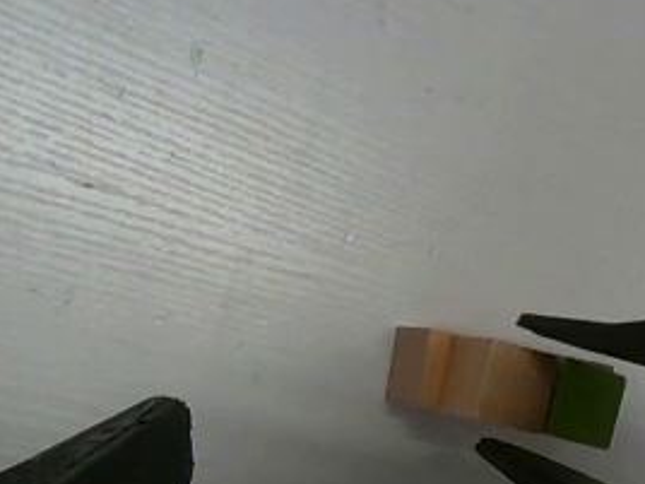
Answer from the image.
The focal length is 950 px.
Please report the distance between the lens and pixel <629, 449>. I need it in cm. It's roughly 35.1 centimetres from the lens.
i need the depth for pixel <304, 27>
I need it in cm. 31.2 centimetres from the camera.
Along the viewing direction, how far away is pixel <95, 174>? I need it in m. The depth is 0.287 metres.
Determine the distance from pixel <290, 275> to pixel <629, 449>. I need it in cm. About 15.3 centimetres.
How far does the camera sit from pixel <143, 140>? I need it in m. I'd say 0.292 metres.
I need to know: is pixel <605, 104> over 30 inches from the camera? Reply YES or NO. NO.
